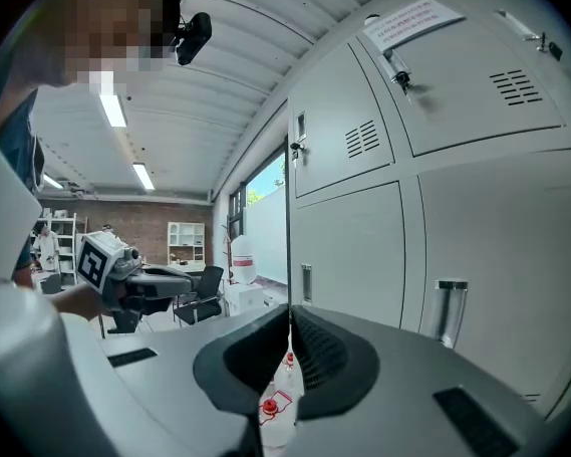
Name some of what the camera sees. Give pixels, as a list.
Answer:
- handle (449, 311)

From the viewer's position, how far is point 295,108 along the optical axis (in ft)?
1.45

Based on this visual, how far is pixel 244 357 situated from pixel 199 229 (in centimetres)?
472.4

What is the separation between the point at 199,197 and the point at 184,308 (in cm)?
335.9

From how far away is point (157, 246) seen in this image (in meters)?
3.45

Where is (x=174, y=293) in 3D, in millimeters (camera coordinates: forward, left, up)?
(198, 176, -102)

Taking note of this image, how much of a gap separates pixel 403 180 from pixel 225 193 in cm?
397.6

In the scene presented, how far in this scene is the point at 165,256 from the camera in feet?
11.62

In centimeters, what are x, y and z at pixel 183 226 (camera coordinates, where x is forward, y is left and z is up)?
(383.6, 288.2, 5.9)

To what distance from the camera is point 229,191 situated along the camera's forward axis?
3.59 m

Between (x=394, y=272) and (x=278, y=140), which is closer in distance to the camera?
(x=394, y=272)

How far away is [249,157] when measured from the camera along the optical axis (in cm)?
221.4

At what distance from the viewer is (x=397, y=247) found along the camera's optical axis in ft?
0.66

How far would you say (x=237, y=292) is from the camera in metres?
1.36

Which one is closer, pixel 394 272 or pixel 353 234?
pixel 394 272

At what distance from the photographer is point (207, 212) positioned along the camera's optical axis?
4224mm

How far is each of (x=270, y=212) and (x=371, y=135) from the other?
6.514 feet

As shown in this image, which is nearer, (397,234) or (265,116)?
(397,234)
